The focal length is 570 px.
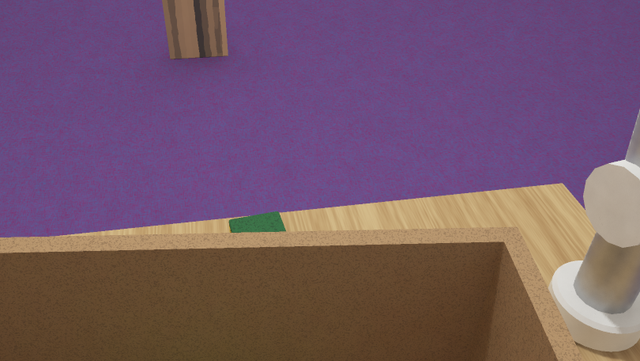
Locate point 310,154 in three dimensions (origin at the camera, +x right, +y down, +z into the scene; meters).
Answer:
(-0.032, -0.091, 2.013)

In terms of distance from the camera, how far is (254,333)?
0.374 metres

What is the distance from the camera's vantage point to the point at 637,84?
8.246ft

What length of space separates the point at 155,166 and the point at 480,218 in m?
1.455

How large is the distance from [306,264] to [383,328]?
8.2 centimetres

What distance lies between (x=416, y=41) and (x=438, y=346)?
2.553 m

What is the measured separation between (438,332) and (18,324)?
0.885ft

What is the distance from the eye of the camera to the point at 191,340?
37.4 cm

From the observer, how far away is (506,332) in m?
0.335

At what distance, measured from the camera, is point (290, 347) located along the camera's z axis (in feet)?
1.265

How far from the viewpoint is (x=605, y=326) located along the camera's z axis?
1.711 feet

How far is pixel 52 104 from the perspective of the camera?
221.9cm

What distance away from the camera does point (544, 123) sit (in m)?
2.232

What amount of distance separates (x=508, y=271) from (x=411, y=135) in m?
1.828

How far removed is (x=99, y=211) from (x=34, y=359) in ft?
4.755

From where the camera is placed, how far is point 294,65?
255.0 centimetres

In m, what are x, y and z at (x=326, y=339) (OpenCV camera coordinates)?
(0.005, 0.106, 0.383)

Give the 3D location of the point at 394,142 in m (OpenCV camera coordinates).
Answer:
(0.274, -0.138, 2.089)
